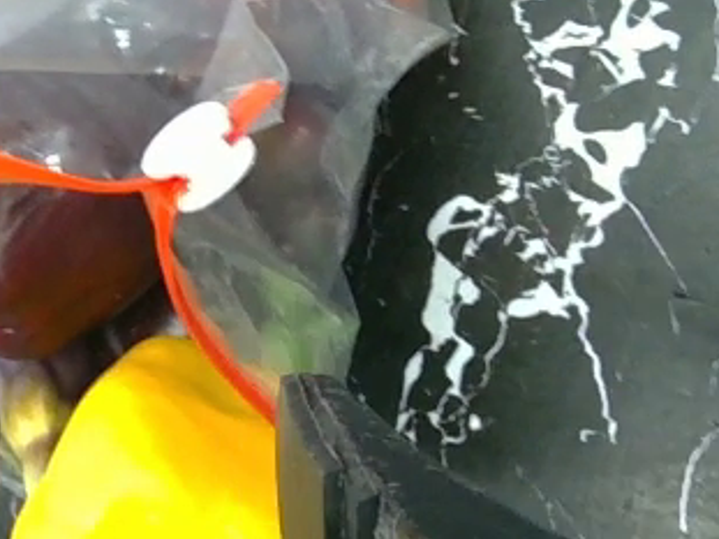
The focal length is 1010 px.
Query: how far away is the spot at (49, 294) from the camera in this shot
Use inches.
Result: 8.2 in
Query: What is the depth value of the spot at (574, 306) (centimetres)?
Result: 32.8 cm
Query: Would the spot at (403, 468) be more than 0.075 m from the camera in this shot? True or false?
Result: True
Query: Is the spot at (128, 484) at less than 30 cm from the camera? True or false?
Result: True
